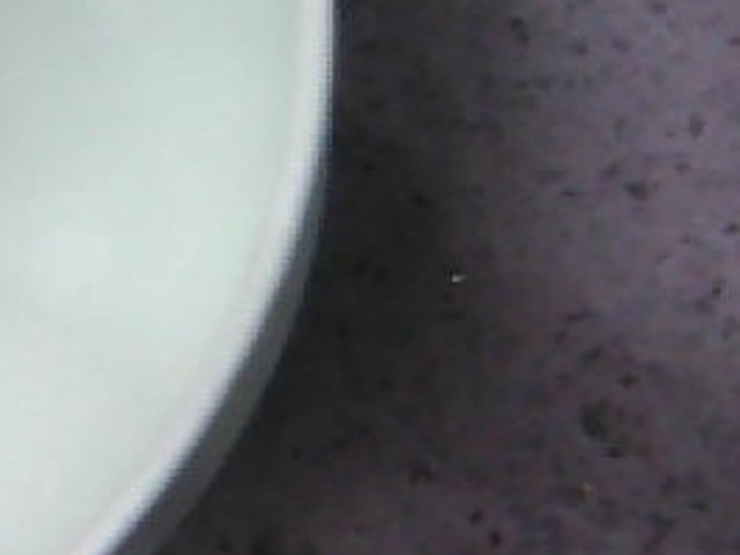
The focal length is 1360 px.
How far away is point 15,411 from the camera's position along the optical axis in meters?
0.16

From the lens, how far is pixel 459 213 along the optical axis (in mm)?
162

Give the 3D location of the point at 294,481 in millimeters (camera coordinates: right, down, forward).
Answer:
(-9, 23, 155)

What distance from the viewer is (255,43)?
0.14 m

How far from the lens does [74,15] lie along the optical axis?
171mm

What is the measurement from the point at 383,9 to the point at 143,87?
0.104 feet

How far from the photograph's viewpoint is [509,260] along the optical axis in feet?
0.52

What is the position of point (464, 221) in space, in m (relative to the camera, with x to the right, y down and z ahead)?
(0.011, -0.006, 0.162)

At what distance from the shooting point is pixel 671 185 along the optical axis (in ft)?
0.52

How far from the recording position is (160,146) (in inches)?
6.51

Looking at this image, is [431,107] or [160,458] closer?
[160,458]

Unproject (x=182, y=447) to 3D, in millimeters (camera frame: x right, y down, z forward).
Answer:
(-14, 13, 100)

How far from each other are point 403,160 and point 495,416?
0.03 metres

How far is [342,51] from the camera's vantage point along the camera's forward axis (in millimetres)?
173

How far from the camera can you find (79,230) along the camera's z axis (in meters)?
0.17

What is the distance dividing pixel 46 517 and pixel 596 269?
0.225 feet

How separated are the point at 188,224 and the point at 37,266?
21mm

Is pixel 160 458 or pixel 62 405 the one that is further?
pixel 62 405

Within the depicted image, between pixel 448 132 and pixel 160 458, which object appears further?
pixel 448 132
